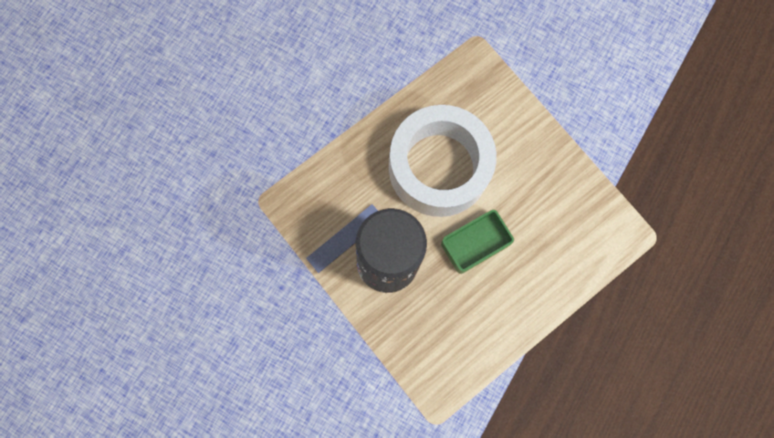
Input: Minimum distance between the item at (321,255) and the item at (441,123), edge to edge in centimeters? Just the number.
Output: 2.8
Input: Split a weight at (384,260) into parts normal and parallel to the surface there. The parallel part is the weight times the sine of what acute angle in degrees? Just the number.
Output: 0
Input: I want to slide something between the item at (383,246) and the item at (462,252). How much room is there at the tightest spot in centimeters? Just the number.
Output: 2.8
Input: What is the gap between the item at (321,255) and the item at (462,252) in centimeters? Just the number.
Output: 6.6
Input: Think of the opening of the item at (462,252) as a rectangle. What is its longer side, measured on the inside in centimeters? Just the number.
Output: 6.3
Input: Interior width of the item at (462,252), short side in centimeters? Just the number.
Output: 3.8
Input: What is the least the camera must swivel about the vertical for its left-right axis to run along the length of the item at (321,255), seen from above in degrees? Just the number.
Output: 40
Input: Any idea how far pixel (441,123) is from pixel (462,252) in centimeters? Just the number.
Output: 14.0
